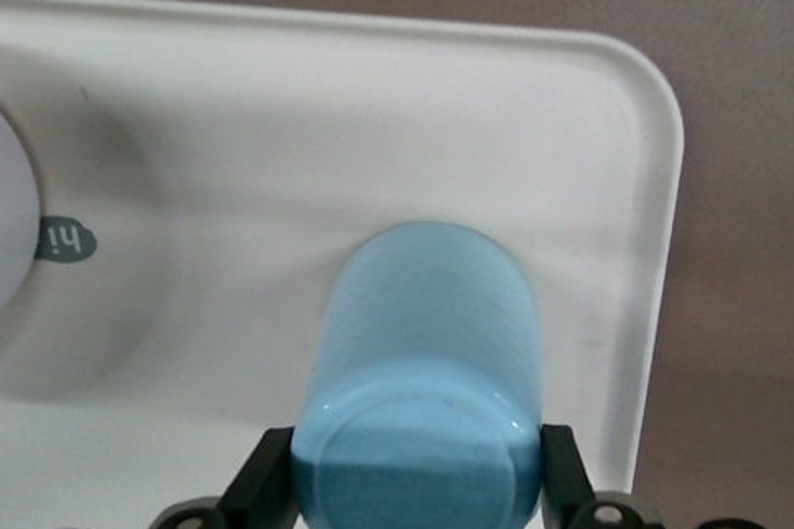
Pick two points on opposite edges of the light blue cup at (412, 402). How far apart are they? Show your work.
Real size ≈ 5.2 cm
Edges: (305, 402), (539, 402)
Apparent size = 539 - 305 = 234 px
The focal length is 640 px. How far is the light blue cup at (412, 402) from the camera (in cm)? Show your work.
Distance from the camera = focal length · real size / apparent size = 640 · 5.2 / 234 = 14.2 cm
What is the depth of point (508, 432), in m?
0.135
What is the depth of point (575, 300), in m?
0.216
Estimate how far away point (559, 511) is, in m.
0.122
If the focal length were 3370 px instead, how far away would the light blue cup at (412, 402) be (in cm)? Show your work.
Distance from the camera = focal length · real size / apparent size = 3370 · 5.2 / 234 = 74.9 cm
